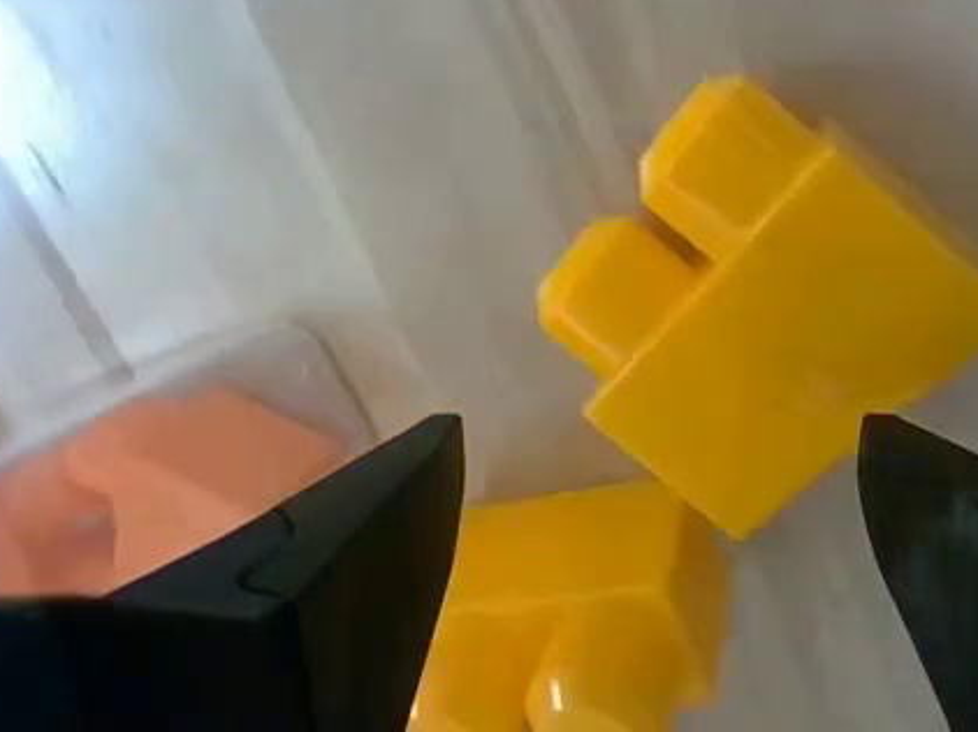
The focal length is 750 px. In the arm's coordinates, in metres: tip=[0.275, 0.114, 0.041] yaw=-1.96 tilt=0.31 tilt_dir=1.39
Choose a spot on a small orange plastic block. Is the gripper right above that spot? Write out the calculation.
Small orange plastic block: pixel (763, 339)
Where the gripper would land: (688, 406)
Gap right in the picture: about 0.011 m
Gap up in the picture: about 0.013 m
Picture right, in the arm's axes = (cos(yaw), sin(yaw)) = (cos(-1.96), sin(-1.96)) = (-0.379, -0.925)
Picture up, in the arm's axes = (-sin(yaw), cos(yaw)) = (0.925, -0.379)
Move = gap right * picture right + gap up * picture up = 0.011 * (-0.379, -0.925) + 0.013 * (0.925, -0.379) = (0.008, -0.015) m
New position = tip + move = (0.275, 0.114) + (0.008, -0.015) = (0.283, 0.099) m
Length of the move = sqrt(0.008^2 + (-0.015)^2) = 0.017 m
Lined up (within 0.02 m)? 0.017 < 0.02, so yes
